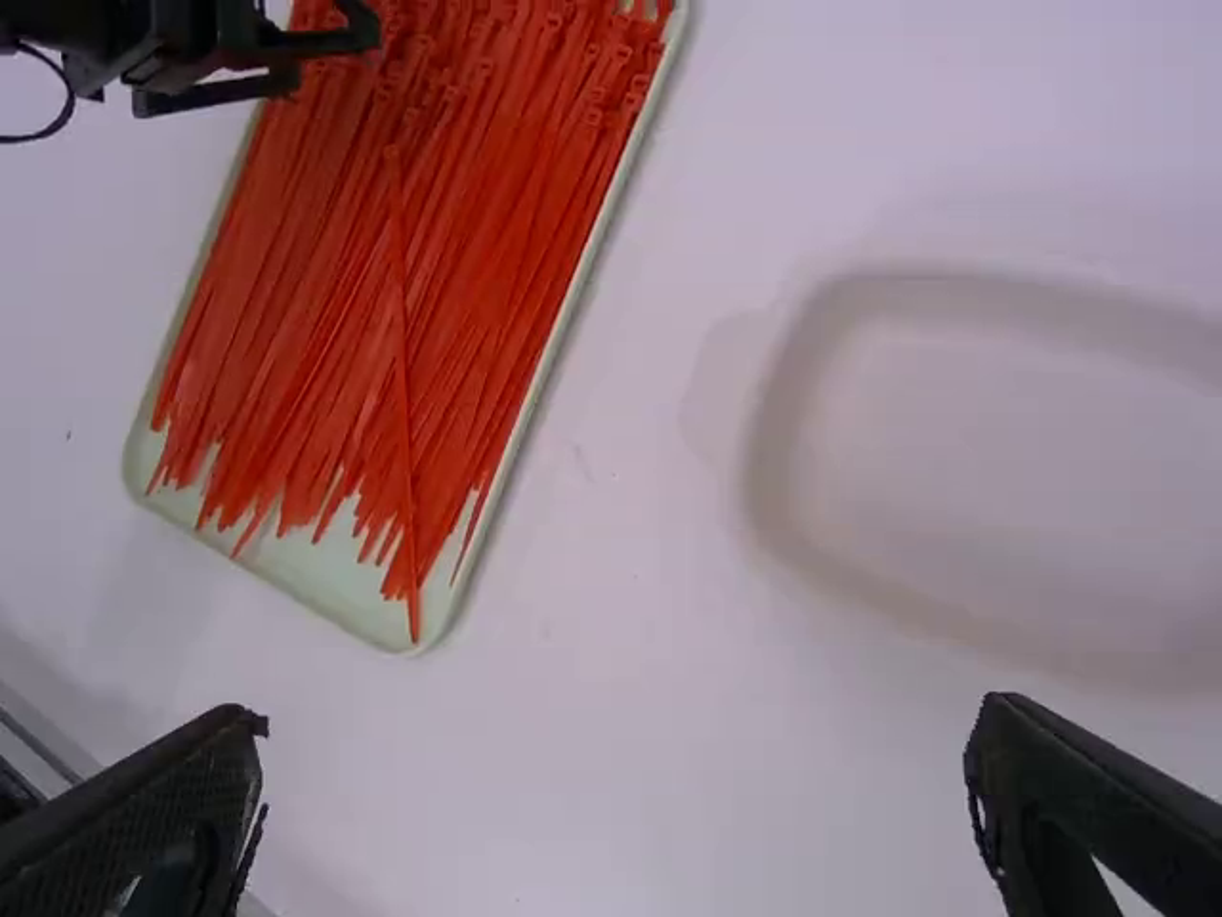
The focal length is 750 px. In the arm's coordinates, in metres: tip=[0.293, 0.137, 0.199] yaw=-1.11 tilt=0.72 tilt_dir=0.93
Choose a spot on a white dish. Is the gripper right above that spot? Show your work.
White dish: at (993, 478)
Where the gripper would land: (830, 639)
Offset right in the image ≈ 0.066 m
Offset up in the image ≈ 0.062 m
Image right, in the arm's axes = (cos(yaw), sin(yaw)) = (cos(-1.11), sin(-1.11)) = (0.445, -0.896)
Image up, in the arm's axes = (-sin(yaw), cos(yaw)) = (0.896, 0.445)
Move = offset right * image right + offset up * image up = 0.066 * (0.445, -0.896) + 0.062 * (0.896, 0.445) = (0.085, -0.032) m
Target = tip + move = (0.293, 0.137) + (0.085, -0.032) = (0.378, 0.105) m
Length of the move = sqrt(0.085^2 + (-0.032)^2) = 0.091 m
Lined up (within 0.02 m)? 0.091 >= 0.02, so no
